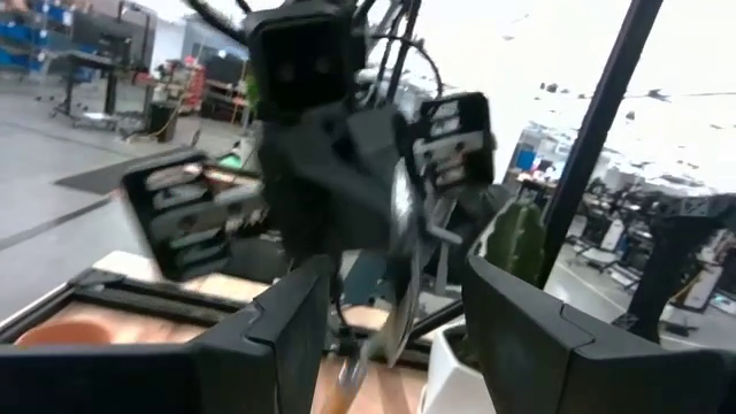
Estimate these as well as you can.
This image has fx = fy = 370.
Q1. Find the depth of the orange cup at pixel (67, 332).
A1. 15.1 in.

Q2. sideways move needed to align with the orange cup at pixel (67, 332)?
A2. 12.9 in to the left.

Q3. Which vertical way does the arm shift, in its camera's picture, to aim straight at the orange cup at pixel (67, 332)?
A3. Down.

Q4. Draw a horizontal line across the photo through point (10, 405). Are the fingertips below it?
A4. No.

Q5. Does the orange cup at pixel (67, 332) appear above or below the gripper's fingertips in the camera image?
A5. Below.

